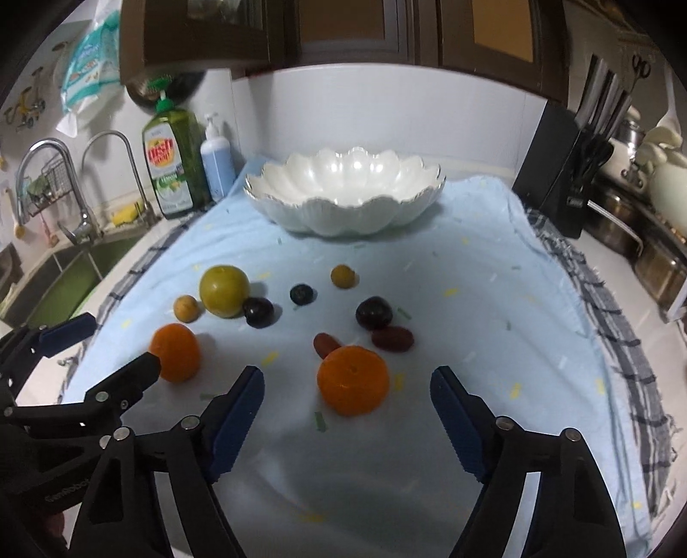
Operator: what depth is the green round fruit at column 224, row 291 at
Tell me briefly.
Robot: Roughly 20.6 centimeters.
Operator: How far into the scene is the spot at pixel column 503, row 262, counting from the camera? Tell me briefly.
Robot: 27.4 centimeters or so.
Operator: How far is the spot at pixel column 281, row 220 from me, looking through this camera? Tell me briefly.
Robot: Close to 28.8 centimeters.
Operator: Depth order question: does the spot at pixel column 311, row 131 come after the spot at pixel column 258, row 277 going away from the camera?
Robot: yes
